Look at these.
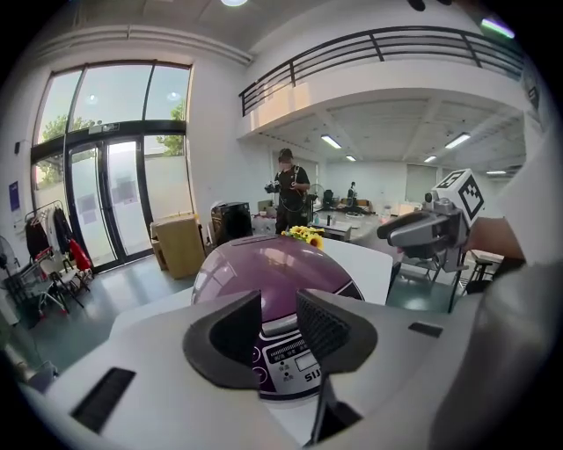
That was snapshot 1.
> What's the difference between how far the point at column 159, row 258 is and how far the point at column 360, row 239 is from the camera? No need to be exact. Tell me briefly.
Close to 0.6 m.
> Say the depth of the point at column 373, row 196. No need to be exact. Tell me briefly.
Close to 5.2 m.
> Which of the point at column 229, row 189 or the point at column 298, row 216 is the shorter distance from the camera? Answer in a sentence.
The closer one is the point at column 298, row 216.
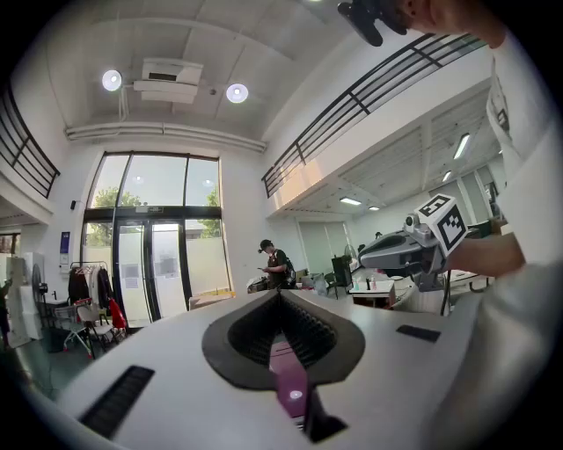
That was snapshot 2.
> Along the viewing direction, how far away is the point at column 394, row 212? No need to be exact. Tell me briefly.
Depth: 4.8 m.
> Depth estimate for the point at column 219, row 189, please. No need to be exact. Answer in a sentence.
Its depth is about 3.4 m.
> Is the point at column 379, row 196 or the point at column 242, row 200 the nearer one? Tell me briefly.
Going with the point at column 242, row 200.
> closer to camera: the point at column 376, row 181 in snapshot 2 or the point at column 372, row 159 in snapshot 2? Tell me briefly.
The point at column 372, row 159 in snapshot 2, I think.
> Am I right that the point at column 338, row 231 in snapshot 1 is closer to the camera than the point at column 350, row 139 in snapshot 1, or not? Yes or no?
yes
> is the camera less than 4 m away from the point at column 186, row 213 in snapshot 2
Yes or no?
yes
